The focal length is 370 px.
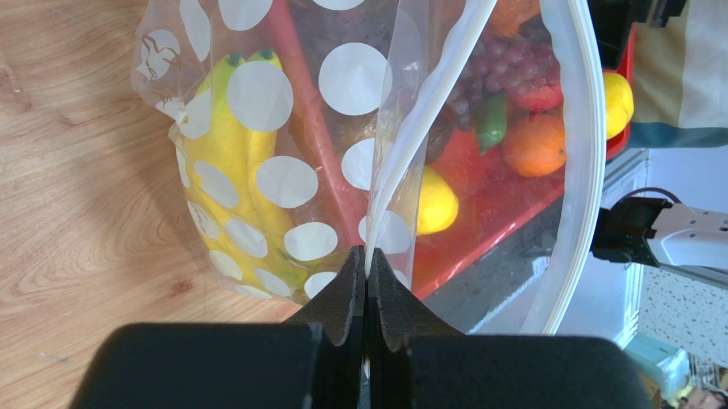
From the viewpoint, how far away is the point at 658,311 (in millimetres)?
2378

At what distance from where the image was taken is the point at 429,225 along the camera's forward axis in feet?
1.122

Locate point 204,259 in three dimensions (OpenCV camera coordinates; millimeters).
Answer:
(-135, 42, 302)

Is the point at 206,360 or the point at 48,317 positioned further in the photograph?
the point at 48,317

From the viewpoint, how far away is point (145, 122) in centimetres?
25.6

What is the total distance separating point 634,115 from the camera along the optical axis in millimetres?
547

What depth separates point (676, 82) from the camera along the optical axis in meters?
0.487

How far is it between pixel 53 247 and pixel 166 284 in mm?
77

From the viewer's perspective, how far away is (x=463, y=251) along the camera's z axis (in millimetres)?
371

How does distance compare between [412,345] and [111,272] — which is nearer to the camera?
[412,345]

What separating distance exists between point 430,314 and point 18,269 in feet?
0.942

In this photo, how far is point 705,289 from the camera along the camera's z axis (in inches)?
82.31

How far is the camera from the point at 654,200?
0.474m

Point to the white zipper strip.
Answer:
[427, 111]

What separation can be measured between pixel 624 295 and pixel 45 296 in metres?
1.017

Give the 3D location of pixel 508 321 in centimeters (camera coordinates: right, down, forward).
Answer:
(22.2, 18.1, 58.5)

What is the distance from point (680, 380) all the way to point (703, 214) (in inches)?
145.31

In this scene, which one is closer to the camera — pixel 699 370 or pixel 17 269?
pixel 17 269
